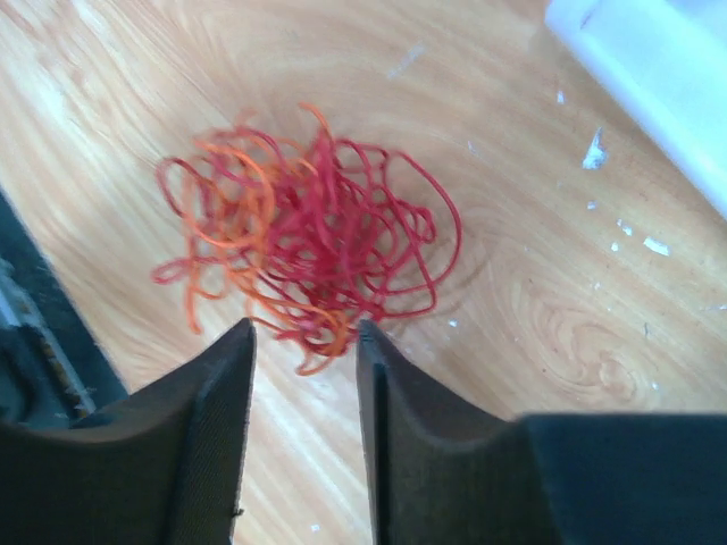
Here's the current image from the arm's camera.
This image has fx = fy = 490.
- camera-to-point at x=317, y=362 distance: 215 millimeters
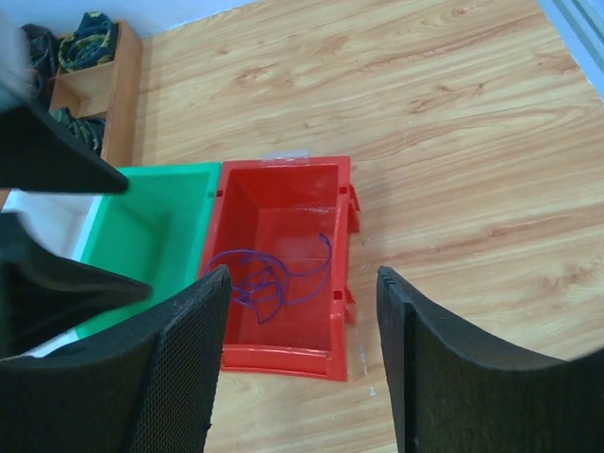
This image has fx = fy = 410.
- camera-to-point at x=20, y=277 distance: 192 millimeters
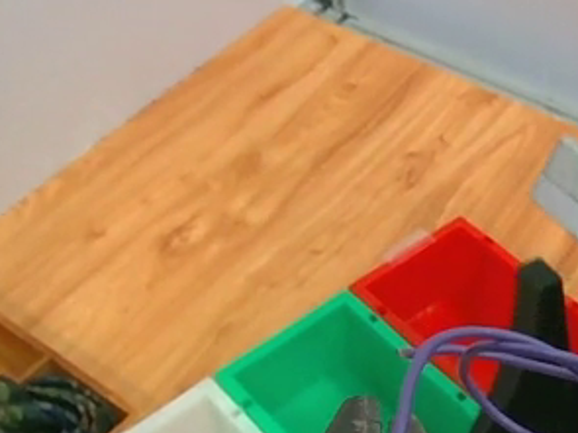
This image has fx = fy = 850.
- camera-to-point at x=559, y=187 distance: 256 millimeters
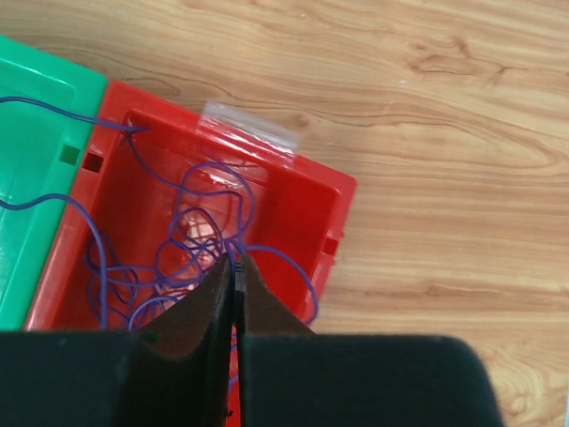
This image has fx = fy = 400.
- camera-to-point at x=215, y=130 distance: 170 millimeters
